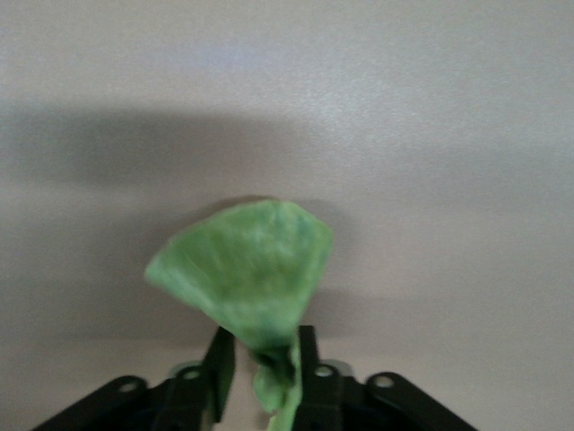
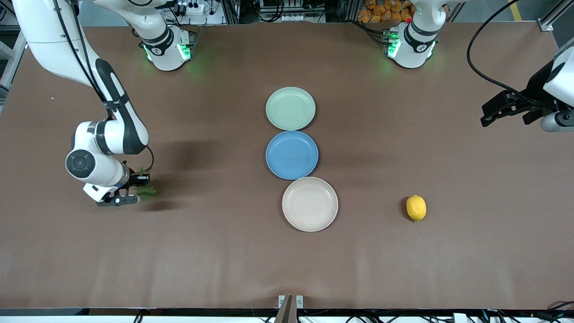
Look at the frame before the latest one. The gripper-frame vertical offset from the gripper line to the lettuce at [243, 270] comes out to 4.0 centimetres up.
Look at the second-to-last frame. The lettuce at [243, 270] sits 14.2 centimetres from the camera.
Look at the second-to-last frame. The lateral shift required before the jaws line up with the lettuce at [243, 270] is 0.8 centimetres left.
